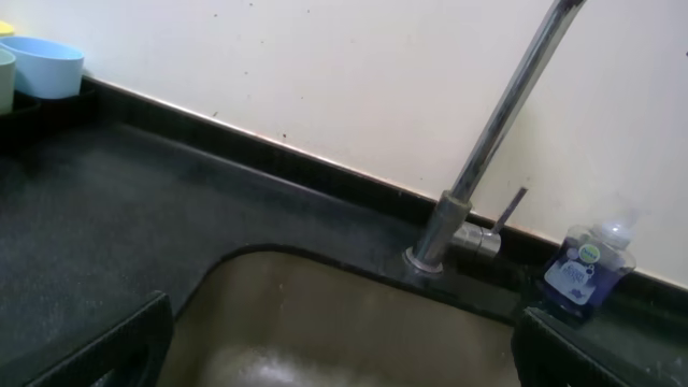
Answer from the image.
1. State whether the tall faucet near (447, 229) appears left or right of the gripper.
right
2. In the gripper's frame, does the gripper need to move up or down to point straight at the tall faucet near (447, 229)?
down
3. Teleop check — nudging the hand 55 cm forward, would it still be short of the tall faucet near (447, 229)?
no
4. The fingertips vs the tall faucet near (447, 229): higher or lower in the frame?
lower
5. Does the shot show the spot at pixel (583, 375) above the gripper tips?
no
